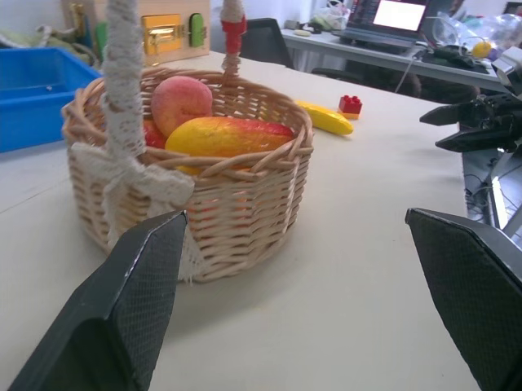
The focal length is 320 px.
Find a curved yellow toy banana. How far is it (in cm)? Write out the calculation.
Location: (327, 120)
Opposite edges: (320, 128), (327, 109)
Size in the image = sqrt((327 - 320)**2 + (128 - 109)**2) = 20 px
Actual size ~ 3.0 cm
Distance = focal length * actual size / size in the image = 320 * 3.0 / 20 = 48.0 cm
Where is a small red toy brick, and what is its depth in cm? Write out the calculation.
Location: (351, 105)
Opposite edges: (339, 105), (361, 108)
Size in the image = sqrt((361 - 339)**2 + (108 - 105)**2) = 22 px
Actual size ~ 4.0 cm
Distance = focal length * actual size / size in the image = 320 * 4.0 / 22 = 58.2 cm
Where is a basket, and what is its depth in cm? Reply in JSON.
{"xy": [241, 199], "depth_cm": 20.0}
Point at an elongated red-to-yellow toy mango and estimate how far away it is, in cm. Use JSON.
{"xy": [209, 136], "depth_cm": 25.3}
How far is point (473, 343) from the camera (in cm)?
7.0
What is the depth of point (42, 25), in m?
0.584
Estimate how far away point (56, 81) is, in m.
0.545
